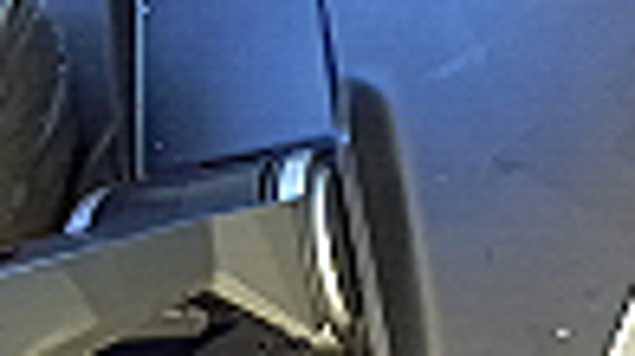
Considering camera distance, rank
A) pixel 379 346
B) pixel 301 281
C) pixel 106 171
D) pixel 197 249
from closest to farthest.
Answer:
pixel 197 249
pixel 301 281
pixel 379 346
pixel 106 171

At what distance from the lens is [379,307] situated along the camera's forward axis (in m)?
0.381

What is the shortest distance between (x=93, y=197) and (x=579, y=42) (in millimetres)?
322

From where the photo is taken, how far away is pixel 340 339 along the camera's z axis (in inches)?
14.09

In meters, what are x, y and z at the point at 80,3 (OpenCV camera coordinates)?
(-0.208, -0.154, 0.496)

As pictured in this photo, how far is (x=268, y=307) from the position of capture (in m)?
0.300

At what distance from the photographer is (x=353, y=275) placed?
364 millimetres

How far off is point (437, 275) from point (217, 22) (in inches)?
10.79

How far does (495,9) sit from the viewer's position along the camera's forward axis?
1.304 feet

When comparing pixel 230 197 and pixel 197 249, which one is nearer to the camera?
pixel 197 249

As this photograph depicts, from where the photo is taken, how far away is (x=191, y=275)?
24.4 centimetres

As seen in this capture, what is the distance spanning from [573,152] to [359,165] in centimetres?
13.4

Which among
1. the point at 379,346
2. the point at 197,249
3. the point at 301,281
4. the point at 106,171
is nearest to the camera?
the point at 197,249

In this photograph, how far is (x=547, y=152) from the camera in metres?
0.383

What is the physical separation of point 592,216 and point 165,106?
13.22 inches

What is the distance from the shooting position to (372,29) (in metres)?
0.416

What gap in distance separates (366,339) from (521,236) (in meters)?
0.118

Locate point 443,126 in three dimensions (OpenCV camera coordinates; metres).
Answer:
(0.084, -0.035, 0.398)

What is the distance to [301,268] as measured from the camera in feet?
1.068

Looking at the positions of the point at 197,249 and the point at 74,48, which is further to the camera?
the point at 74,48

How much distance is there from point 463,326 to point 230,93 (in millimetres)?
252

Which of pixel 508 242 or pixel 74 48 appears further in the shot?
pixel 74 48

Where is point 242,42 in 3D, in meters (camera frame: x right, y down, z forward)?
(-0.063, -0.114, 0.482)
